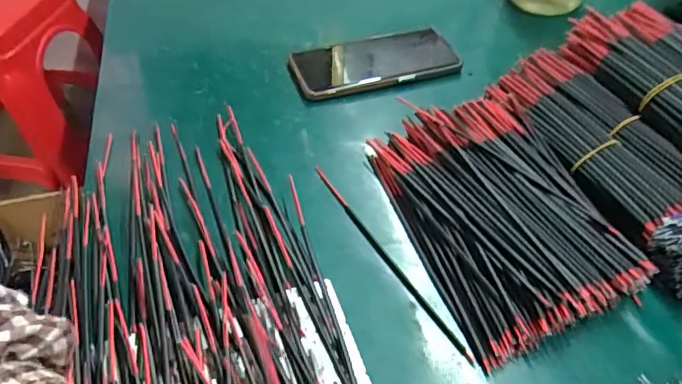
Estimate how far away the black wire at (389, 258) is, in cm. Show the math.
Edges: (315, 170), (472, 364)
True size across the line of sight ≈ 17.8 cm
Size in pixels = √((472 - 315)² + (364 - 170)²) = 250 px
Focal length ≈ 510 px
Depth = focal length · true size / size in pixels = 510 · 17.8 / 250 = 36.3 cm
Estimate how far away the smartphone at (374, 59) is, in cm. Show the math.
Edges: (294, 79), (452, 47)
True size across the line of sight ≈ 16.3 cm
Size in pixels = √((452 - 294)² + (79 - 47)²) = 161 px
Depth = focal length · true size / size in pixels = 510 · 16.3 / 161 = 51.6 cm
